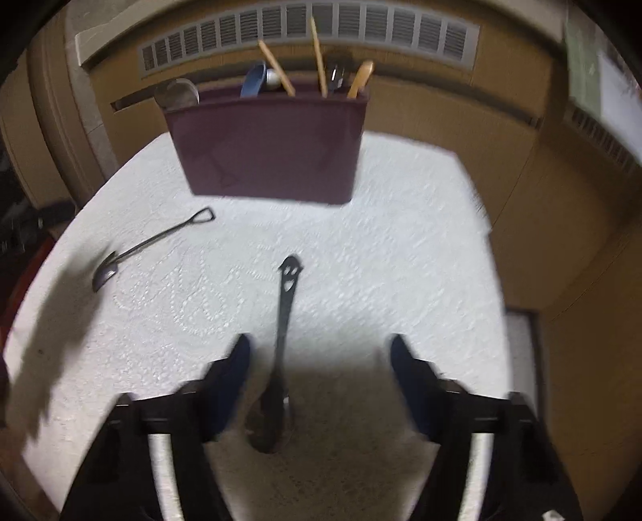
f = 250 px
> The spot at pixel (186, 197) vs the spot at pixel (423, 96): is the first one farther from the camera? (Y/N)
N
> depth check: the smiley-handled spoon at (277, 385) vs the spot at pixel (293, 220), which is farther
the spot at pixel (293, 220)
> Camera distance of the spot at pixel (486, 363)?
138 mm
> how far is the spot at pixel (486, 363) from the smiley-handled spoon at (277, 385) in real life
144 mm
> Verify: the spot at pixel (272, 299) has smaller depth from the camera than the spot at pixel (355, 217). (Y/N)
Y
> So how far away from us is the spot at pixel (213, 318) in this picture?
158 mm
